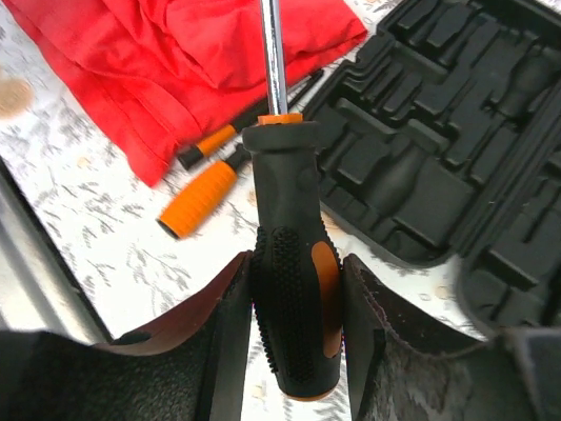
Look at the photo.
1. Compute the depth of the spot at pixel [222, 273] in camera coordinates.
about 4.9 in
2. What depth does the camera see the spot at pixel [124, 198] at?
about 12.6 in
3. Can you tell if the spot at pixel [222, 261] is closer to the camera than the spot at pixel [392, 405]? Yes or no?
no
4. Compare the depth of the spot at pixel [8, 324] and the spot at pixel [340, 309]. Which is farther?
the spot at pixel [8, 324]
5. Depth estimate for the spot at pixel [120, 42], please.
about 13.7 in
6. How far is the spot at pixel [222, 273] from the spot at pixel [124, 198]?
about 8.8 in
